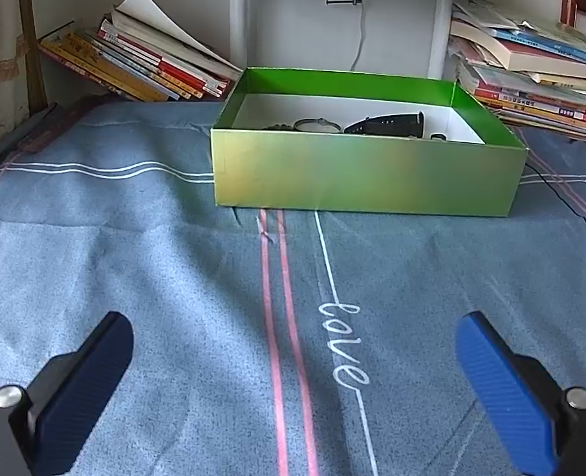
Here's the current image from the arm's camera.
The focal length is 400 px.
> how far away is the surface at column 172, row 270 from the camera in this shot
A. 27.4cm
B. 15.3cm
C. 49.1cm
A.
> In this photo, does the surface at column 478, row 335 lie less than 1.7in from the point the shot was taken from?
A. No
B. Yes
A.
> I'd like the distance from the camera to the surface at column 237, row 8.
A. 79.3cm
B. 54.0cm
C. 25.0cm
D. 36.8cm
B.
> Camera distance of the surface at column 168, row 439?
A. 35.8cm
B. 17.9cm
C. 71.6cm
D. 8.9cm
B.
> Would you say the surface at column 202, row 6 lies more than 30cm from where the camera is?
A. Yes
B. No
A.
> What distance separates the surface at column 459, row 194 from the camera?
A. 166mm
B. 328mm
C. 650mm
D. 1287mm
B.
